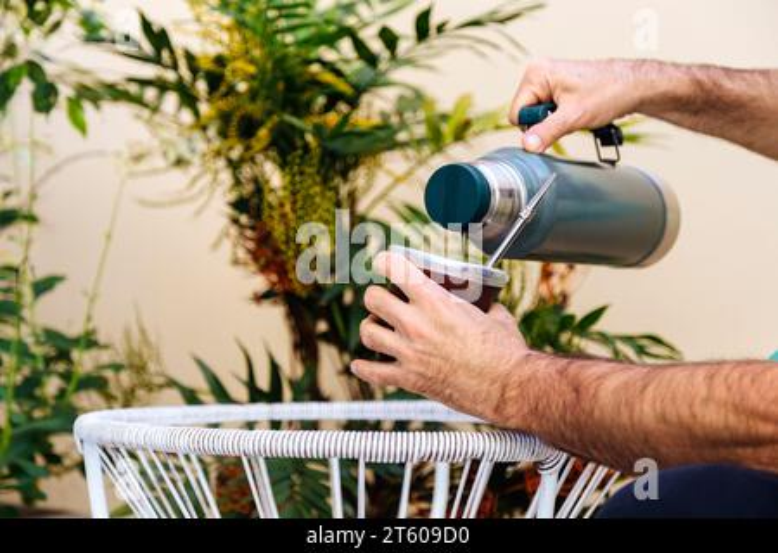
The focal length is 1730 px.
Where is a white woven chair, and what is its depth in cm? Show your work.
Position in the image: (194, 443)
Edges: (80, 448), (614, 474)
Apparent size = √((614 − 80)² + (474 − 448)²) = 535 px
Real size ≈ 52.3 cm
Distance = focal length × real size ÷ apparent size = 1730 × 52.3 ÷ 535 = 169.1 cm
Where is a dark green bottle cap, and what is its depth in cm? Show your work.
Position in the image: (457, 194)
Edges: (424, 203), (488, 187)
Apparent size = √((488 − 424)² + (203 − 187)²) = 66 px
Real size ≈ 5.9 cm
Distance = focal length × real size ÷ apparent size = 1730 × 5.9 ÷ 66 = 154.7 cm
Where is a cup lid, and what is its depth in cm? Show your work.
Position in the image: (453, 266)
Edges: (389, 249), (507, 282)
Apparent size = √((507 − 389)² + (282 − 249)²) = 123 px
Real size ≈ 10.9 cm
Distance = focal length × real size ÷ apparent size = 1730 × 10.9 ÷ 123 = 153.3 cm
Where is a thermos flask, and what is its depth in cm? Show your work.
Position in the image: (566, 209)
Edges: (426, 189), (678, 223)
Apparent size = √((678 − 426)² + (223 − 189)²) = 254 px
Real size ≈ 24.9 cm
Distance = focal length × real size ÷ apparent size = 1730 × 24.9 ÷ 254 = 169.6 cm
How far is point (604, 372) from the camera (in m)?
1.523
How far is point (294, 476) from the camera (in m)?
2.372
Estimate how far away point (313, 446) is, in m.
1.593
